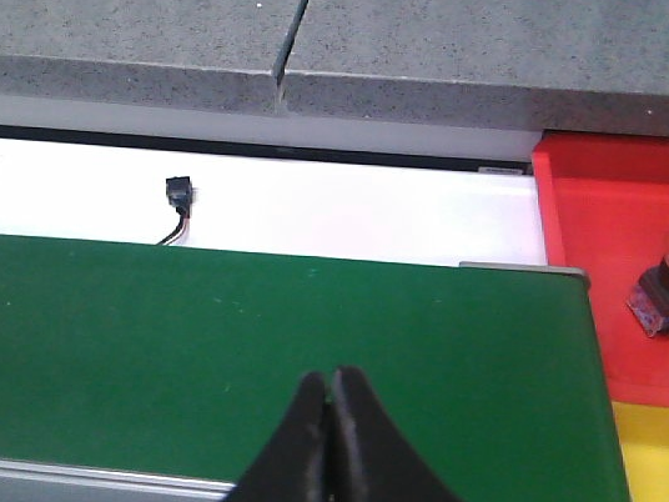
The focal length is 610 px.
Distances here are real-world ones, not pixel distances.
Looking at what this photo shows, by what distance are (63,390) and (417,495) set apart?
30.5 centimetres

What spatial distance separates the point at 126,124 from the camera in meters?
0.569

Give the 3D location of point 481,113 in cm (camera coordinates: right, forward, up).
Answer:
(11.8, 49.7, 11.1)

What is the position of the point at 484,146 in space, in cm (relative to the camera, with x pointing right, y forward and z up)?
(13.1, 54.0, 9.1)

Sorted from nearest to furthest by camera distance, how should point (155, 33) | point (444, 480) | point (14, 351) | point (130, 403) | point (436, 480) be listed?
1. point (436, 480)
2. point (444, 480)
3. point (130, 403)
4. point (14, 351)
5. point (155, 33)

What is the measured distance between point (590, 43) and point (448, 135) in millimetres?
135

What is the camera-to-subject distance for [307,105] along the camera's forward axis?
1.678ft

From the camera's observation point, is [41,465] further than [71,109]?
No

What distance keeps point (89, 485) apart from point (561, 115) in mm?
416

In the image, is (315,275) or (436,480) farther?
(315,275)

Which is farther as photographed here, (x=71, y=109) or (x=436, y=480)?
(x=71, y=109)

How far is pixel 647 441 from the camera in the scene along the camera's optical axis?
0.376 metres

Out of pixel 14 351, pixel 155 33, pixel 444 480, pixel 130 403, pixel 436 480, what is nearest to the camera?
pixel 436 480

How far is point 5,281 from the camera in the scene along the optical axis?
1.248 feet

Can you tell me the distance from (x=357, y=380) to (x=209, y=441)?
22.6cm

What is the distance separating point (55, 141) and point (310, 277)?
0.350 metres

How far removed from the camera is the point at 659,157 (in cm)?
51.6

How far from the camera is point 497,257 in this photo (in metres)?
0.483

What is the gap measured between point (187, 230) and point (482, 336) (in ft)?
0.871

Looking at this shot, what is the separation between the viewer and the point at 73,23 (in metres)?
0.544

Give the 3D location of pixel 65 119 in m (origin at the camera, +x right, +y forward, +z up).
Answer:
(-0.250, 0.572, 0.122)

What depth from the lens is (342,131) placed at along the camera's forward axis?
0.545 m

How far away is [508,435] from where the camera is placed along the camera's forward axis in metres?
0.312
